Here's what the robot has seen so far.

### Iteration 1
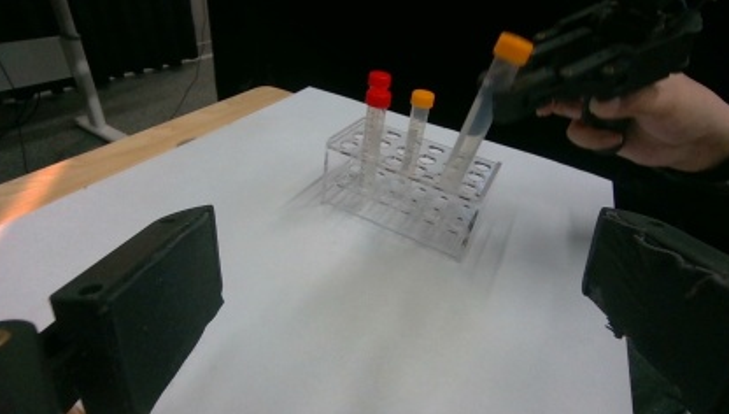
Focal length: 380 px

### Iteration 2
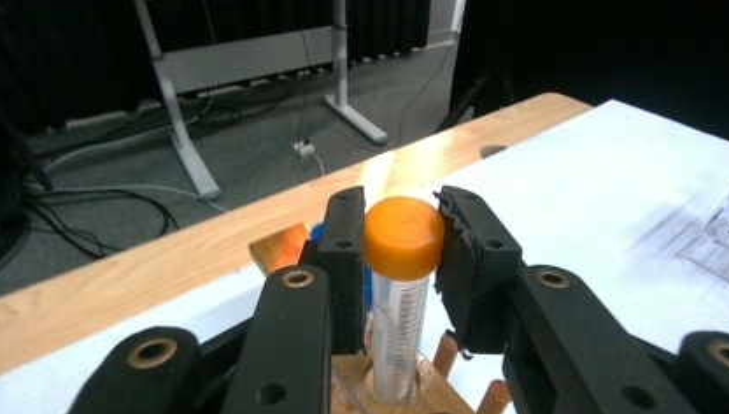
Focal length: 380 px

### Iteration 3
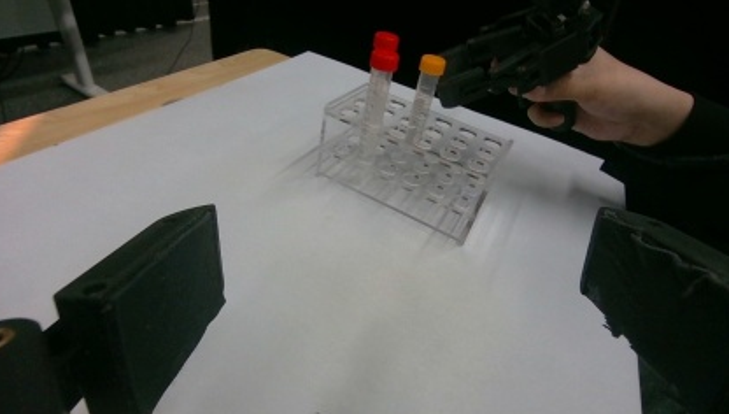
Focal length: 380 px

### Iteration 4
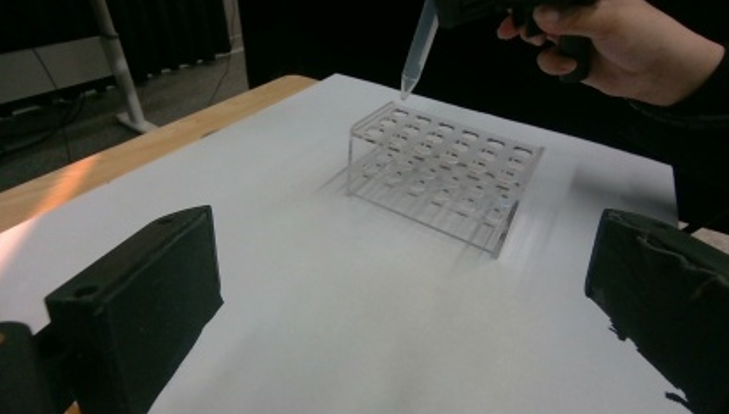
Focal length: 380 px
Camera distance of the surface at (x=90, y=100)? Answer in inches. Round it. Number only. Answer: 74
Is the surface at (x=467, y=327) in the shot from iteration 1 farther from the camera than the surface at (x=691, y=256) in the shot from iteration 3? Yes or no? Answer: yes
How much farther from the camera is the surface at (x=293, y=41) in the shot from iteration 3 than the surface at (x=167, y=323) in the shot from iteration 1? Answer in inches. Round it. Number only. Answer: 50
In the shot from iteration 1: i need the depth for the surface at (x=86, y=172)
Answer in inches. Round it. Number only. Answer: 17
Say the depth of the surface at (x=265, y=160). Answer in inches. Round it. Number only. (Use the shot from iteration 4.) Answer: 17
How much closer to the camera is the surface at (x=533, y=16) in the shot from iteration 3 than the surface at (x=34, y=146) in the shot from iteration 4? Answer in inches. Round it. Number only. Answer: 48
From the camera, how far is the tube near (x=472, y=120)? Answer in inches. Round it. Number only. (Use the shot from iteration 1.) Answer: 10
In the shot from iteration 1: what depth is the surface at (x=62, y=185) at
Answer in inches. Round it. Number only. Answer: 16
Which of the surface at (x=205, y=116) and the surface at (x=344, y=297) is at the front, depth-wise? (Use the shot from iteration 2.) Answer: surface at (x=344, y=297)
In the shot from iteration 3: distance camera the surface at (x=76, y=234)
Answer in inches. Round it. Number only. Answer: 11
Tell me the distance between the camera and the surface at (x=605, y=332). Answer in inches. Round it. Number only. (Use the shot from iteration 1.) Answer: 12
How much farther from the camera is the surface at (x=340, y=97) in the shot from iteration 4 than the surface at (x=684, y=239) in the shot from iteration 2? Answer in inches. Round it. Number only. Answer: 9
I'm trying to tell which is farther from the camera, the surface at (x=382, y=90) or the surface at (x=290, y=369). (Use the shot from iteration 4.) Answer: surface at (x=382, y=90)
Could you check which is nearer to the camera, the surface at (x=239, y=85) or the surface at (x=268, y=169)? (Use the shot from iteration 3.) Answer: surface at (x=268, y=169)
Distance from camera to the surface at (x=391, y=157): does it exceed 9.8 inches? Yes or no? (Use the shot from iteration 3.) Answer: yes
